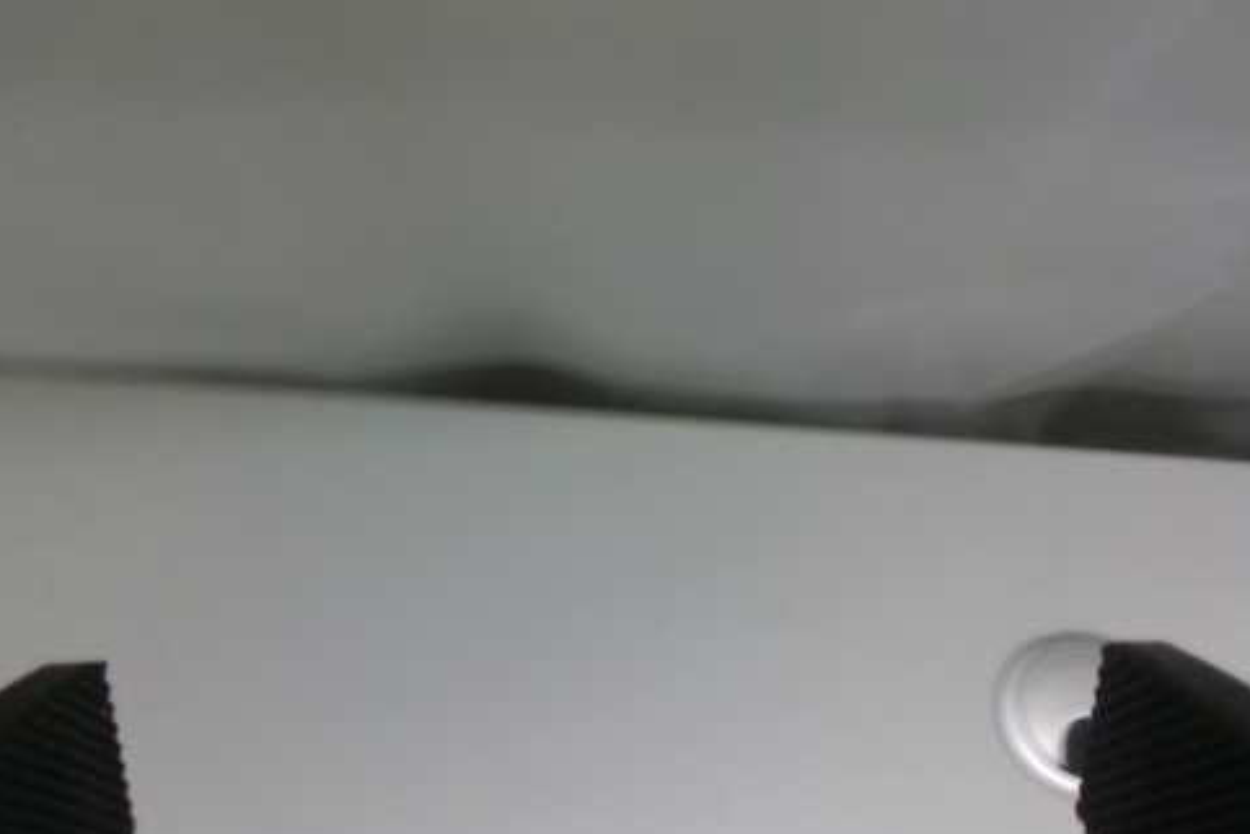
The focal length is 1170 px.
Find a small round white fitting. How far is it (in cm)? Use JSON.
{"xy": [1057, 708], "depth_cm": 39.0}
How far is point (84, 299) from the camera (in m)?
0.438
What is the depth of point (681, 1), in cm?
30.4
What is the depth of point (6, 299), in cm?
44.1
